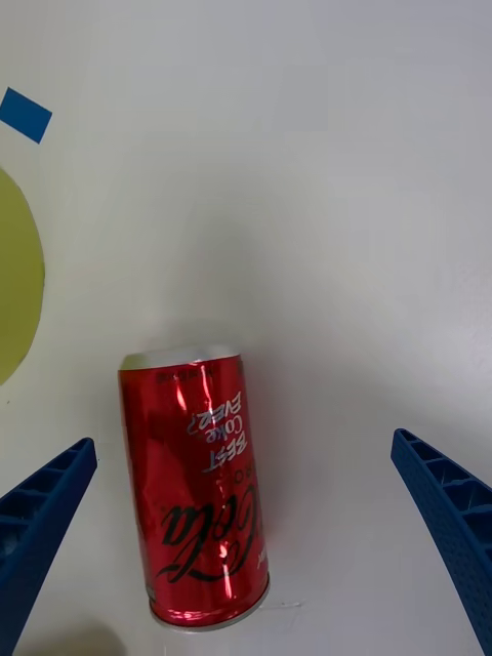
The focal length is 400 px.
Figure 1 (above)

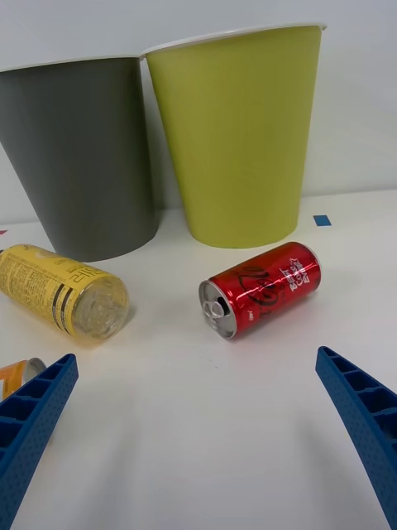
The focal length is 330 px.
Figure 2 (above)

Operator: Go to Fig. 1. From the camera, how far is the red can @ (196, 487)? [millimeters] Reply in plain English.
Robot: 147 millimeters from the camera.
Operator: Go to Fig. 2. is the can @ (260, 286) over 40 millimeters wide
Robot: yep
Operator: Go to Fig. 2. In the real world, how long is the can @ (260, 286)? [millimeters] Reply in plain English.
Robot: Looks like 112 millimeters.
